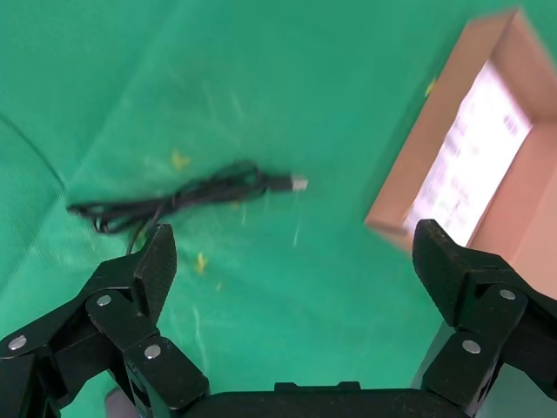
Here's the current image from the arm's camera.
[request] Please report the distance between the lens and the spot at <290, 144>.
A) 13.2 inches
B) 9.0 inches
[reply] A
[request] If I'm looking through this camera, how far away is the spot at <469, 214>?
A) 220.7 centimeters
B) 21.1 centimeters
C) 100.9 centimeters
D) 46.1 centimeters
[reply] D
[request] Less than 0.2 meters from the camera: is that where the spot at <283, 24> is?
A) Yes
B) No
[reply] B
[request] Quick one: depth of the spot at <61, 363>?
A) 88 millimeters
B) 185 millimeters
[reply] A
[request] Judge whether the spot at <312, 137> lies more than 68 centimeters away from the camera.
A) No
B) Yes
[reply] A
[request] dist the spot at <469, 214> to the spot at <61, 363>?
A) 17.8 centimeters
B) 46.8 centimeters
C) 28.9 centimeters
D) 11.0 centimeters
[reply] B
